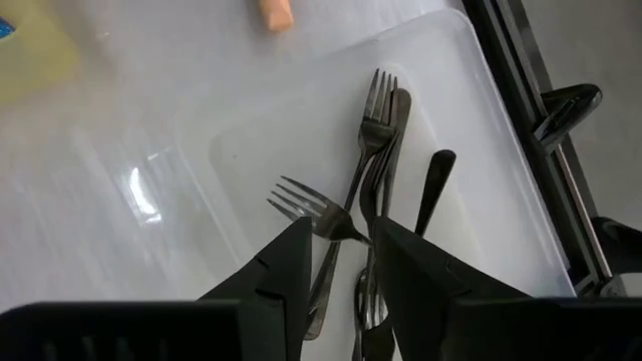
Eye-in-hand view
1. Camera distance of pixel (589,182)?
roughly 142.7 centimeters
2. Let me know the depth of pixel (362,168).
roughly 24.2 centimeters
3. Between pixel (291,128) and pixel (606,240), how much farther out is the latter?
roughly 107.5 centimeters
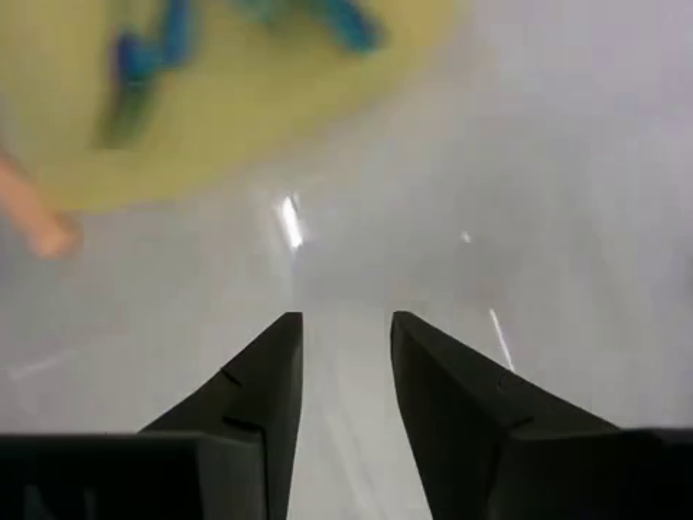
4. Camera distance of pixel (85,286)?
roughly 25.1 centimeters
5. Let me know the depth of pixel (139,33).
roughly 23.8 centimeters
